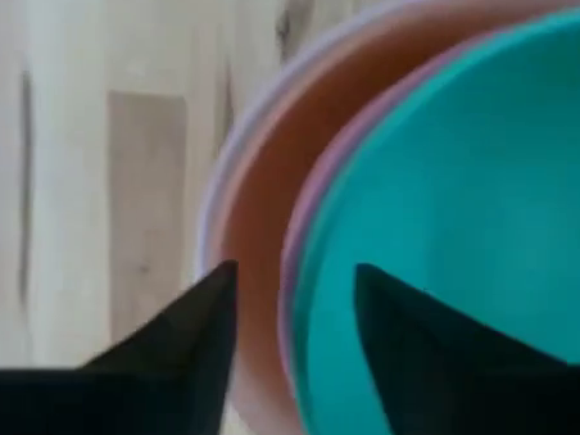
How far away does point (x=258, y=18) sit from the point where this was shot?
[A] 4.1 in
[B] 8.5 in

B

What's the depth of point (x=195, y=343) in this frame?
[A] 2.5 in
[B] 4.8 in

A

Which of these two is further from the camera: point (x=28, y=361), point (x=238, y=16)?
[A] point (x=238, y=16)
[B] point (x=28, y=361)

B

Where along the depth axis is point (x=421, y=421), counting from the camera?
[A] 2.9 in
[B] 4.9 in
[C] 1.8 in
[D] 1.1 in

A

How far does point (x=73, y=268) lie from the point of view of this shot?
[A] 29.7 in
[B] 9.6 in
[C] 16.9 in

B

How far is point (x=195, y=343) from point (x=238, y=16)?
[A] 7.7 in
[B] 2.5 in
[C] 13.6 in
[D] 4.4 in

A

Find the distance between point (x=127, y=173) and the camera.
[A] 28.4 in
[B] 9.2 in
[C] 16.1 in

B

